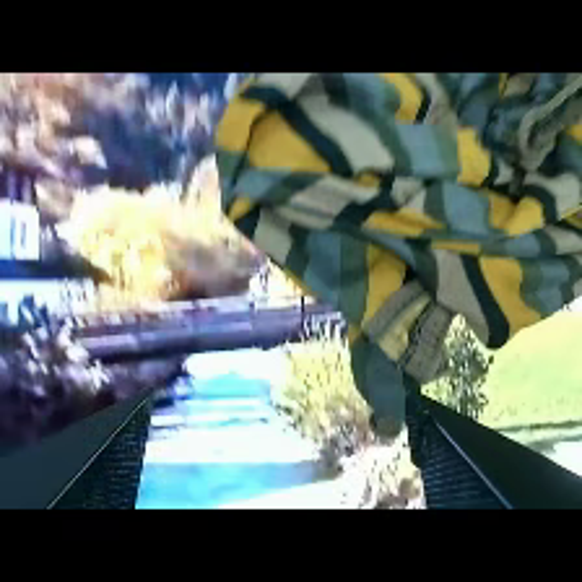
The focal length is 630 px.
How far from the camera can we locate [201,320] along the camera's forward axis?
379mm

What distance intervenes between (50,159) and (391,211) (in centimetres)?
20.3

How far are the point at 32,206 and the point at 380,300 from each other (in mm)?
211

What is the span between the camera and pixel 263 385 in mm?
380

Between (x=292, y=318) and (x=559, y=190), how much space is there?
0.172 metres

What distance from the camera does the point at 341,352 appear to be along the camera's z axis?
1.285 ft

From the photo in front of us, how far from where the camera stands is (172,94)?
40.1cm

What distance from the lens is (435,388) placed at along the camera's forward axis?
401 millimetres

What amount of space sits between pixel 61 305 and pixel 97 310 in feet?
0.067

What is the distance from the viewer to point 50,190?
37.0 centimetres

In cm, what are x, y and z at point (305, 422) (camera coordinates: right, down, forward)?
(2.0, 7.3, 38.2)

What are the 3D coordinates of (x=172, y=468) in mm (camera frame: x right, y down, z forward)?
(-57, 96, 360)

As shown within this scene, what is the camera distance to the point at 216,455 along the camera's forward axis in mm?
367

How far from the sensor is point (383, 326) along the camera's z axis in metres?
0.364

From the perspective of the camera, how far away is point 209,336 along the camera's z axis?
378 mm

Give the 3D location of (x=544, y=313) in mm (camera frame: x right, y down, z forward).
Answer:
(168, 7, 386)

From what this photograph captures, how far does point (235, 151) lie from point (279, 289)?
8.9 cm

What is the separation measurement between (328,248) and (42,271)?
167 mm
